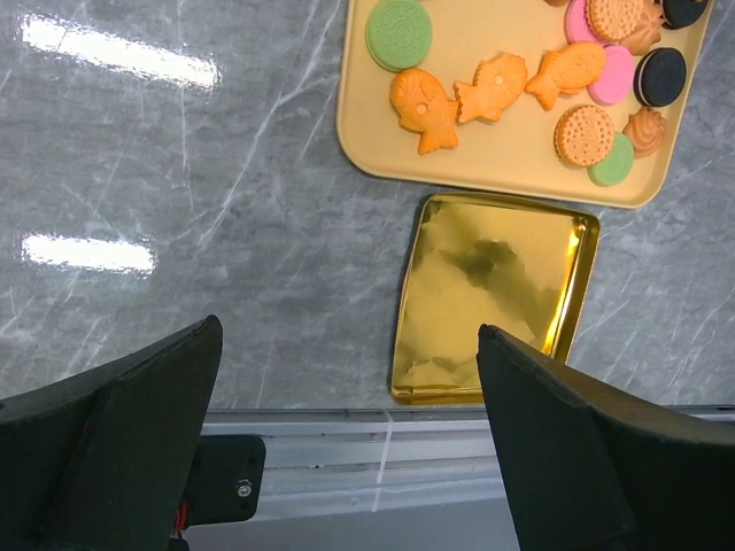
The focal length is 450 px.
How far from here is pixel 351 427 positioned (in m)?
0.370

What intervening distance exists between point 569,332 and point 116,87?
1.306ft

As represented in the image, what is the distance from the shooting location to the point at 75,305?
27.7 cm

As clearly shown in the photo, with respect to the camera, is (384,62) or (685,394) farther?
(685,394)

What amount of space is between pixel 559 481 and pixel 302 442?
300mm

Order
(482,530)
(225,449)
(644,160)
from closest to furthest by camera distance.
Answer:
1. (225,449)
2. (644,160)
3. (482,530)

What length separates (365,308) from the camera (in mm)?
346

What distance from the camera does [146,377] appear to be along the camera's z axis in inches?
3.92

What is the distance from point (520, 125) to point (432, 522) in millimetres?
368

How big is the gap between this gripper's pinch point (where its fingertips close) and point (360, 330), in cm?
20.1

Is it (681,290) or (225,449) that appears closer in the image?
(225,449)

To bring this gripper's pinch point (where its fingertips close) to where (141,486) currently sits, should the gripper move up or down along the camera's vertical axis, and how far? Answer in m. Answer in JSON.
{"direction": "down", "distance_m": 0.028}

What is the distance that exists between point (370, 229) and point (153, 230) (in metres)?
0.145

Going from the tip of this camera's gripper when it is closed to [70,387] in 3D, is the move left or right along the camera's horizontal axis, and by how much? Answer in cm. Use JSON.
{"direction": "left", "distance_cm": 5.3}

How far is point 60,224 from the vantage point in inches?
10.34

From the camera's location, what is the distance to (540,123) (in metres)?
0.351

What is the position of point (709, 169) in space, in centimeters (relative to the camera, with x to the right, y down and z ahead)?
(33.6, -10.7, 43.4)

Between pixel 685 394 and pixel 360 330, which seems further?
pixel 685 394

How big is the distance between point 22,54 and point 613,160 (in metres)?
0.416

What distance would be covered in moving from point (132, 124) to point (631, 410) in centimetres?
28.4

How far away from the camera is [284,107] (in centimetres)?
28.8

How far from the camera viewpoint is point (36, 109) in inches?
9.62

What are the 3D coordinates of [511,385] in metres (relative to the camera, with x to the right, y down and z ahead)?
(0.037, 0.027, 0.115)

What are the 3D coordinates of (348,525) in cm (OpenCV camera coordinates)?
(-1.5, 21.8, 39.4)

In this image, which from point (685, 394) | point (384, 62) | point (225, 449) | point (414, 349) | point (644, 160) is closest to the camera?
point (384, 62)

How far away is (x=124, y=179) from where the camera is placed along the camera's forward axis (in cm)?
26.8

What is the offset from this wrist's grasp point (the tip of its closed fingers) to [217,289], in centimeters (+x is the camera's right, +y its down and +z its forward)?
(-9.4, -1.0, 15.5)
